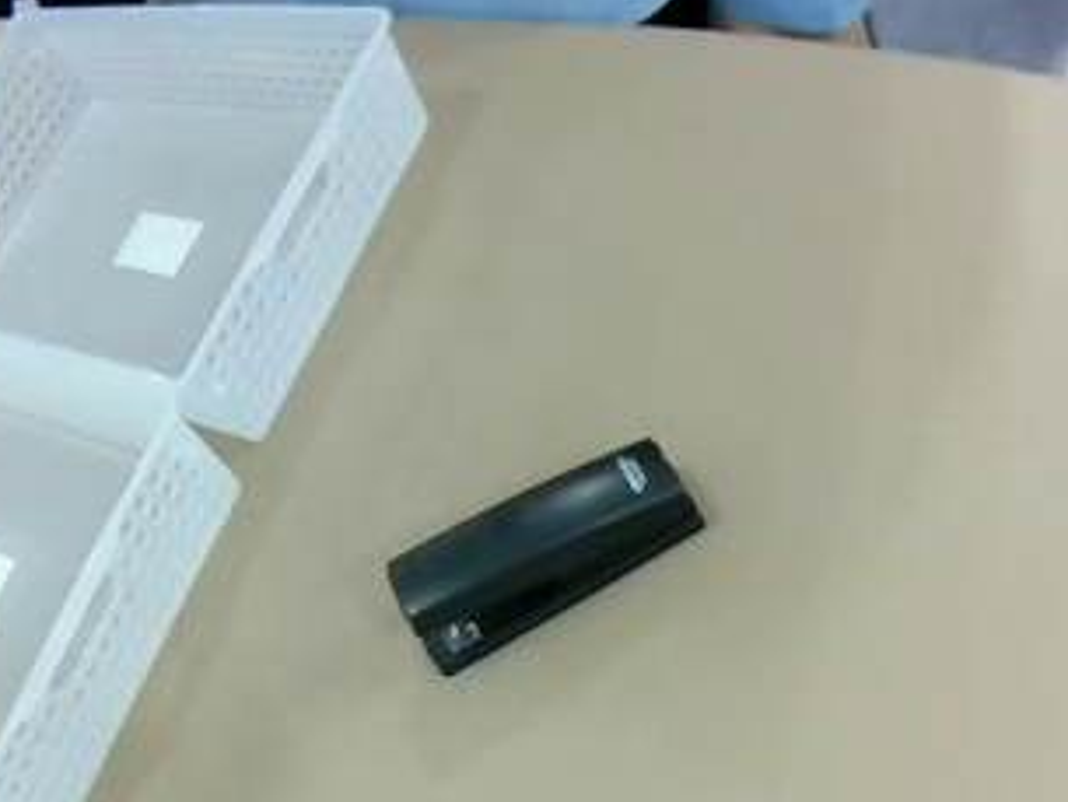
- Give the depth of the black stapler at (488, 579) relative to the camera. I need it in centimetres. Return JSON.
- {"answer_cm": 45.9}
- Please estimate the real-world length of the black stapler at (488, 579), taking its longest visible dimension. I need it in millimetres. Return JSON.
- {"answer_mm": 112}
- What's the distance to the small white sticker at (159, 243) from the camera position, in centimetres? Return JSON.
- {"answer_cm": 68.1}
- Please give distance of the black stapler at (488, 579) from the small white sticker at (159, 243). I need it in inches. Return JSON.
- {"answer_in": 12.8}
